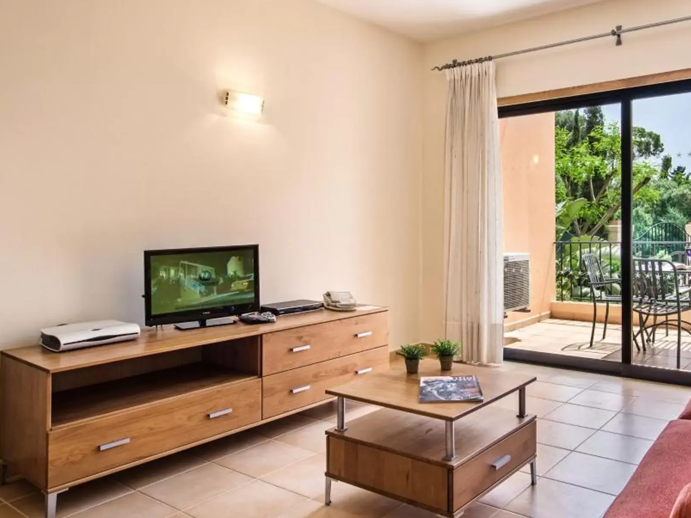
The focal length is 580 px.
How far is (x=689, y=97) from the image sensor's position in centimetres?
358

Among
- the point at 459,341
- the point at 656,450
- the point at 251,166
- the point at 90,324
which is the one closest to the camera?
the point at 656,450

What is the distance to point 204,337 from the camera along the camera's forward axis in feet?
10.1

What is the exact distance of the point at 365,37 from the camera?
15.0 feet

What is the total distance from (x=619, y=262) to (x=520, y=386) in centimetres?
217

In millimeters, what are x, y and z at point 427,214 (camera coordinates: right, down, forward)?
(758, -395, 5068)

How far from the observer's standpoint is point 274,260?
13.2 feet

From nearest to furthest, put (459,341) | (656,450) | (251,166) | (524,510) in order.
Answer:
(656,450) < (524,510) < (251,166) < (459,341)

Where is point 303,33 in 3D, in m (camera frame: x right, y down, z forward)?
(-0.26, -1.59, 4.14)

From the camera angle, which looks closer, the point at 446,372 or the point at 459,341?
the point at 446,372

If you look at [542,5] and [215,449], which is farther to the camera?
[542,5]

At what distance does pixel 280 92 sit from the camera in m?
4.03

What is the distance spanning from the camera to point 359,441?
235 cm

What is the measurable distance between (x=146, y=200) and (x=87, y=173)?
12.6 inches

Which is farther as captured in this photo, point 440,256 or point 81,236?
point 440,256

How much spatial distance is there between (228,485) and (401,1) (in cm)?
328

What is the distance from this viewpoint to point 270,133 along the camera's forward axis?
3.99 meters

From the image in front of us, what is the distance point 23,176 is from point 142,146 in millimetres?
583

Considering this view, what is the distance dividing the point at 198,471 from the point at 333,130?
247 centimetres

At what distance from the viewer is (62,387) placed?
3.12m

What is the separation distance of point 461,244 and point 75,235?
2.66 m

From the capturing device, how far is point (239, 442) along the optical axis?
3344 millimetres

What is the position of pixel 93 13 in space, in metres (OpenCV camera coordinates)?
(-1.24, -1.26, 3.23)
